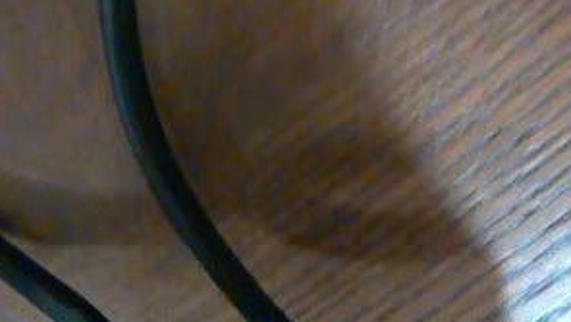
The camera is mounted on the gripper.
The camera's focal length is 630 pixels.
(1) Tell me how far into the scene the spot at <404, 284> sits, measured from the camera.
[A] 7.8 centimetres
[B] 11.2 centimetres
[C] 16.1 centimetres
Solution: B
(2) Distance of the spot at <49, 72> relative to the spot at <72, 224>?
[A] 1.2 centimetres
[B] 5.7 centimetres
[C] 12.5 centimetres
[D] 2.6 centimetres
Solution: D
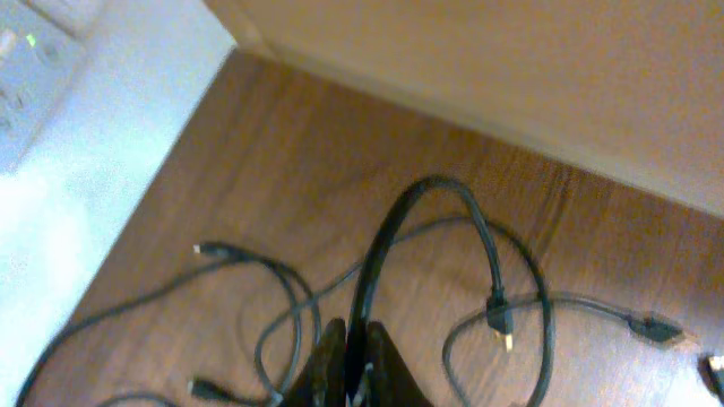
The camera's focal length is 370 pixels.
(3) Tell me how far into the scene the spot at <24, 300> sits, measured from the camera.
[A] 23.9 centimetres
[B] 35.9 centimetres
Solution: B
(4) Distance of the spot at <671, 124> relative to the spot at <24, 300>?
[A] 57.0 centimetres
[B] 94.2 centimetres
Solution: A
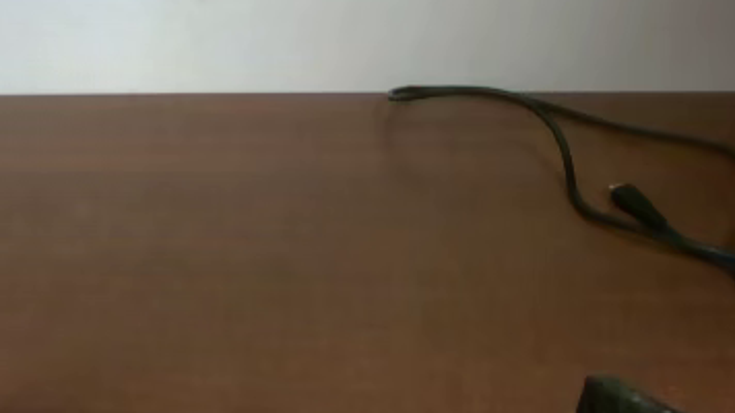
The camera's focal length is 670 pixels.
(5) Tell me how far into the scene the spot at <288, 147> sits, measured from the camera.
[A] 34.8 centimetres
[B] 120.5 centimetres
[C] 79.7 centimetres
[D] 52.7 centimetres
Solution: D
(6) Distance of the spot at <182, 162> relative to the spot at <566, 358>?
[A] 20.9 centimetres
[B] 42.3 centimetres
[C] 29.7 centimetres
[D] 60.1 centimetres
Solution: C
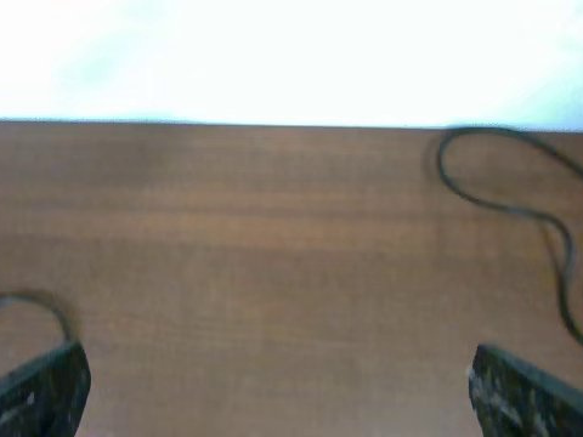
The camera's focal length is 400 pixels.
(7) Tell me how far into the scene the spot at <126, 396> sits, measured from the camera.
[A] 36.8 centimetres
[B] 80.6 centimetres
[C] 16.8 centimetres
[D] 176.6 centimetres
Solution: A
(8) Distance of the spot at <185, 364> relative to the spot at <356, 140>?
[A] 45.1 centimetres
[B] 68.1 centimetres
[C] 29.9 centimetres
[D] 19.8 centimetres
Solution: C
